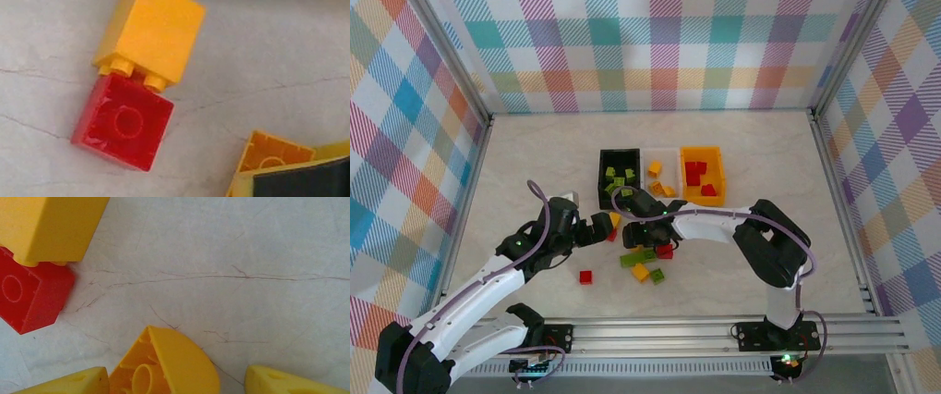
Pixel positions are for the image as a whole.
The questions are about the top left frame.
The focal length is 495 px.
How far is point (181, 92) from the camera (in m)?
0.244
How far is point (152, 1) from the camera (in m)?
0.209
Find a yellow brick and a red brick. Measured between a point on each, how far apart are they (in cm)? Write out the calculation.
Yellow brick: pixel (153, 25), depth: about 20.8 cm
Red brick: pixel (123, 122), depth: about 20.6 cm
Offset across the image: about 4.2 cm
Depth offset = 20.8 - 20.6 = 0.2 cm
Straight-line distance = sqrt(offset across the image^2 + depth offset^2) = sqrt(4.2^2 + 0.2^2) = 4.2 cm
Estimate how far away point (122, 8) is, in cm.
22.2
